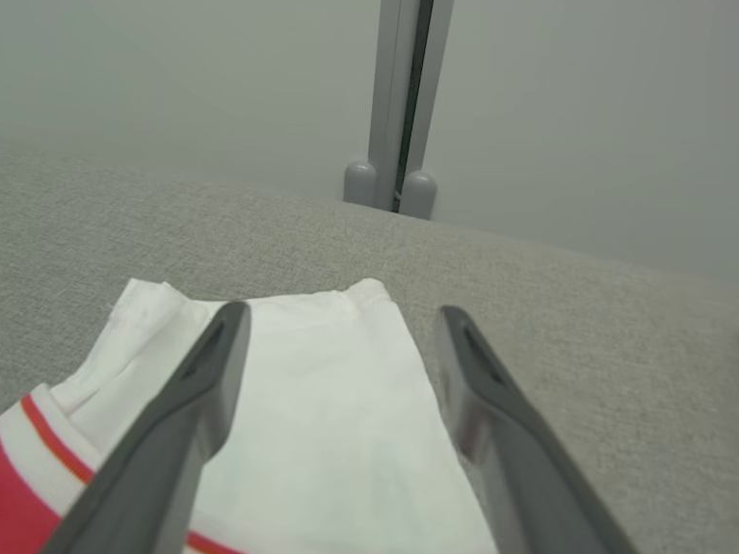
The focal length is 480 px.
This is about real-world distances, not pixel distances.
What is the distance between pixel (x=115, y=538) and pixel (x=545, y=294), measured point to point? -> ~21.8 cm
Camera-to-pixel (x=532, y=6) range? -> 43.3 cm, roughly.
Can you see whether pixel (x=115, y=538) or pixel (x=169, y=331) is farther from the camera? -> Pixel (x=169, y=331), it's more distant.
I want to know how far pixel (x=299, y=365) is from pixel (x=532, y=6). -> About 41.7 cm apart.
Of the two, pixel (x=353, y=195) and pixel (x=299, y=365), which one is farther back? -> I'd go with pixel (x=353, y=195).
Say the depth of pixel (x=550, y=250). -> Around 28.2 cm.
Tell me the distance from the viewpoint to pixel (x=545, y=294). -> Close to 23.7 cm.
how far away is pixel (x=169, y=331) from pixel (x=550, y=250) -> Straight line: 21.7 cm.
